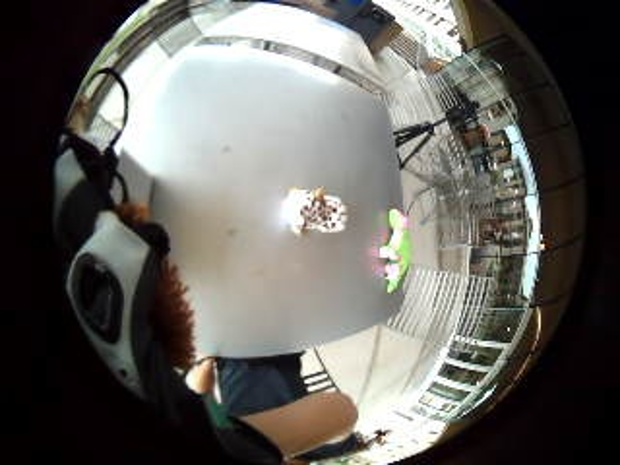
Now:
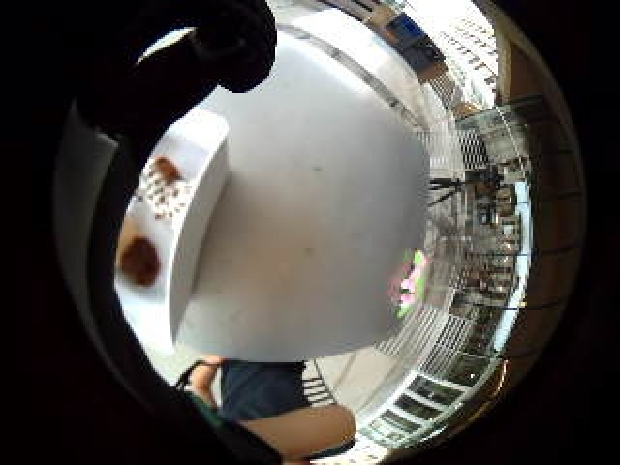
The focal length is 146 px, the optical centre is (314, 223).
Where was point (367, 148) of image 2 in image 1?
[307, 110]
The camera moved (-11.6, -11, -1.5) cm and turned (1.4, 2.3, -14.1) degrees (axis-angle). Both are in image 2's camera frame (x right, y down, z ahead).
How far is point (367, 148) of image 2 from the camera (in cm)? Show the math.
Match in image 1: (307, 110)
Lens distortion: too large to triangulate
Estimated depth ~ 41.3 cm
